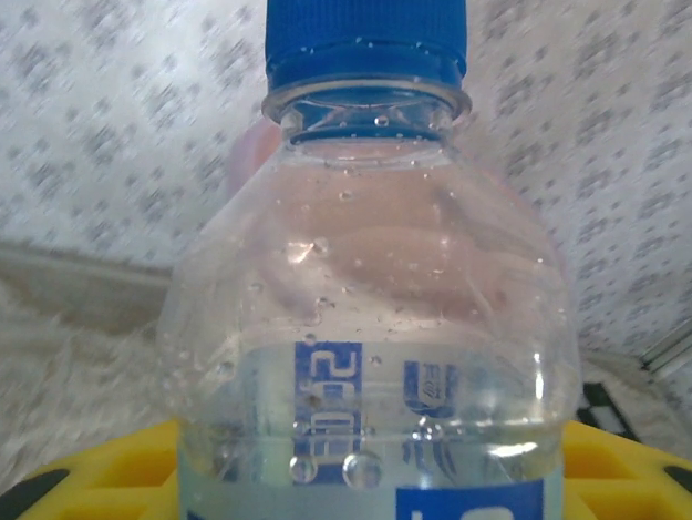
What's the depth to the surface at 543,183?
1) 104.6 inches
2) 9.9 inches
3) 47.7 inches
4) 21.8 inches
Answer:
4) 21.8 inches
What's the depth of the surface at 151,220 in this frame?
1) 21.2 inches
2) 12.3 inches
3) 36.5 inches
Answer:
1) 21.2 inches
In terms of distance from the camera, by what margin does the surface at 647,425 exceed the surface at 44,329?
1) 9.2 inches
2) 6.1 inches
3) 13.8 inches
4) 20.8 inches
Answer:
1) 9.2 inches
What is the direct line distance between the surface at 543,183 and the surface at 647,425?
1) 18.6 inches
2) 27.0 inches
3) 39.2 inches
4) 12.8 inches
Answer:
1) 18.6 inches
What's the range from the camera to the surface at 669,366?
1) 111.8 inches
2) 205.3 inches
3) 60.9 inches
4) 33.1 inches
Answer:
4) 33.1 inches
What's the camera's distance to the surface at 243,75?
1) 17.0 inches
2) 30.4 inches
Answer:
1) 17.0 inches
